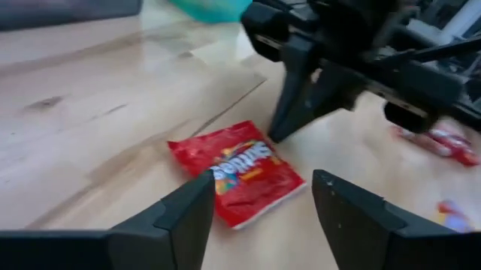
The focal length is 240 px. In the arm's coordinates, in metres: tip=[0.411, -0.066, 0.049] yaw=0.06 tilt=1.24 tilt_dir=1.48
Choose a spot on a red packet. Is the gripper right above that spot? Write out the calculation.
Red packet: pixel (258, 180)
Spot straight below the gripper: (224, 231)
Error right in the image ≈ 0.018 m
Error up in the image ≈ 0.036 m
Image right, in the arm's axes = (cos(yaw), sin(yaw)) = (cos(0.06), sin(0.06)) = (0.998, 0.060)
Image up, in the arm's axes = (-sin(yaw), cos(yaw)) = (-0.060, 0.998)
Move = error right · image right + error up · image up = 0.018 · (0.998, 0.060) + 0.036 · (-0.060, 0.998) = (0.016, 0.037) m
Goal = tip + move = (0.411, -0.066) + (0.016, 0.037) = (0.427, -0.029) m
Length of the move = √(0.016² + 0.037²) = 0.040 m
Lined up (within 0.02 m)? 0.040 ≥ 0.02, so no
